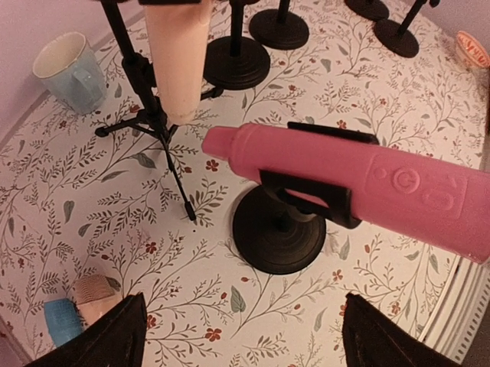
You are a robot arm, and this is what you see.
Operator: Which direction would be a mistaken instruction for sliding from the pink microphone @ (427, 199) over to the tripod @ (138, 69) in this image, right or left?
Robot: right
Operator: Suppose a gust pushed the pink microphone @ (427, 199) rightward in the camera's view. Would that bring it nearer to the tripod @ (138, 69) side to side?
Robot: no
